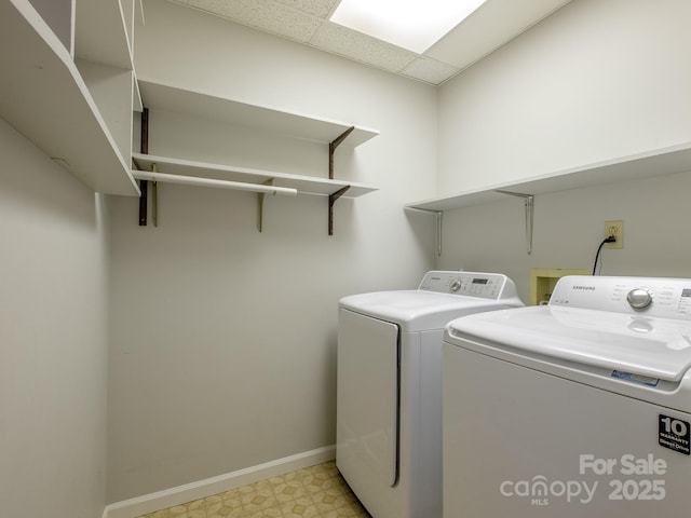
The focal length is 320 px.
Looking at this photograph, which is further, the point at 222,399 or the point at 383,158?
the point at 383,158

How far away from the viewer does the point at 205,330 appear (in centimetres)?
172

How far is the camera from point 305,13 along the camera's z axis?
1671 millimetres

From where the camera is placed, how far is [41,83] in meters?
0.49

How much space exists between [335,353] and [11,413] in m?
1.56

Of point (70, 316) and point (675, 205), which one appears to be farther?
point (675, 205)

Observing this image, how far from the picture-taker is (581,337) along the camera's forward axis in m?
0.81

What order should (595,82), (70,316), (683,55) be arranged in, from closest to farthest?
(70,316) → (683,55) → (595,82)

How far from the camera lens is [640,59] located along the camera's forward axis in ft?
4.45

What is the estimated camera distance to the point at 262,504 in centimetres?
165

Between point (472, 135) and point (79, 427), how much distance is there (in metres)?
2.45

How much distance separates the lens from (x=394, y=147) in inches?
89.2

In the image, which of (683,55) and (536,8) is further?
(536,8)

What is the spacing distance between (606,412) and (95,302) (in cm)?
162

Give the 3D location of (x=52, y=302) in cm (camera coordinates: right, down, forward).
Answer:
(-75, 11, 83)

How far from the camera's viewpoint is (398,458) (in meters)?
1.31

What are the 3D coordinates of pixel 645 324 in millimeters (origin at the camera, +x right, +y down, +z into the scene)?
(858, 187, 922)

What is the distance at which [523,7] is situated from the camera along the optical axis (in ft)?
5.38

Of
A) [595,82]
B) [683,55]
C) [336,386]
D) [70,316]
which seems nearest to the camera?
[70,316]

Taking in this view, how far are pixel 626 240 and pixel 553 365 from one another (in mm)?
1037

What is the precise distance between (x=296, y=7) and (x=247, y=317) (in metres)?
1.65

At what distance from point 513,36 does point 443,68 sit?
0.45 m

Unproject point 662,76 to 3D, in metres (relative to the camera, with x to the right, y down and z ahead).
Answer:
(1.28, -0.74, 1.30)
